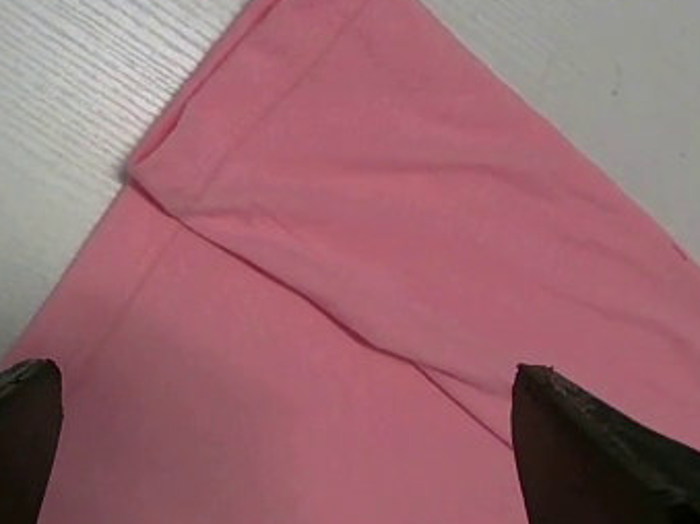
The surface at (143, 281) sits 269 millimetres from the camera.
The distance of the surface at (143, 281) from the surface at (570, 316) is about 169 millimetres.
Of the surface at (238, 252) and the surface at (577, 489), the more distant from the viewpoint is the surface at (238, 252).
